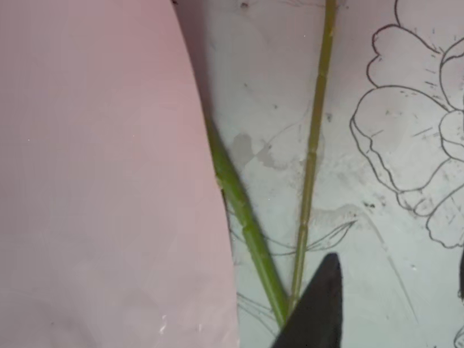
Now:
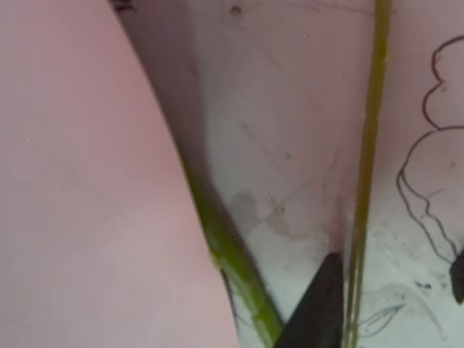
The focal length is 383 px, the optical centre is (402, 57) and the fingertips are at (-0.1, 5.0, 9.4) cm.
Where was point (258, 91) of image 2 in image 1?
[255, 61]
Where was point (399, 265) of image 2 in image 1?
[351, 189]
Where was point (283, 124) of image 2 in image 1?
[272, 84]
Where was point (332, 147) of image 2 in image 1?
[306, 100]
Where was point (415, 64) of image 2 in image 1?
[361, 42]
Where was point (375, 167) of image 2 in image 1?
[332, 114]
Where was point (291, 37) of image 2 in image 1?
[280, 23]
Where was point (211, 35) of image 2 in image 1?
[227, 21]
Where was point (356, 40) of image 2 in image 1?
[322, 26]
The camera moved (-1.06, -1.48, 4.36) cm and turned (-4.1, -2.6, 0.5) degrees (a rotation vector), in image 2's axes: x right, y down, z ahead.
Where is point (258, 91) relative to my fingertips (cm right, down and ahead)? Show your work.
Match in image 1: (255, 61)
Lens distortion: small
Without the rotation = (255, 61) rotated by (4.1, 2.6, -0.5) degrees = (274, 35)
Disparity in y = 35 - 91 = -56 px
Pixels from centre = 35 - 57 = -22 px
Depth = (focal length × move down - pixels from centre × move ahead) / disparity = (383 × (-1.48) - (-22) × 4.36) / (-56) = (-566.84 - (-95.92)) / (-56) = -470.92 / (-56) = 8.4 cm
Right of the camera = (x - centre x) × depth / focal length = (258 - 402) × 8.4 / 383 = -3.2 cm
Down from the camera = (y - centre y) × depth / focal length = (91 - 57) × 8.4 / 383 = 0.7 cm
Offset = (right, down, depth) - fingertips = (-3.2, 0.7, 8.4) - (-0.1, 5.0, 9.4) = (-3.1, -4.3, -1.0) cm
Between the fingers? no
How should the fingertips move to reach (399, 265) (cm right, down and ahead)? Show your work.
Match in image 1: (351, 189)
Lens distortion: small
Without the rotation = (351, 189) rotated by (4.1, 2.6, -0.5) degrees = (371, 159)
Disparity in y = 159 - 265 = -106 px
Pixels from centre = 159 - 57 = 102 px
Depth = (focal length × move down - pixels from centre × move ahead) / disparity = (383 × (-1.48) - 102 × 4.36) / (-106) = (-566.84 - 444.72) / (-106) = -1011.56 / (-106) = 9.5 cm
Right of the camera ≈ -0.1 cm
Down from the camera ≈ 4.9 cm
Offset = (right, down, depth) - fingertips = (-0.1, 4.9, 9.5) - (-0.1, 5.0, 9.4) = (0.0, -0.1, 0.1) cm
Between the fingers? yes
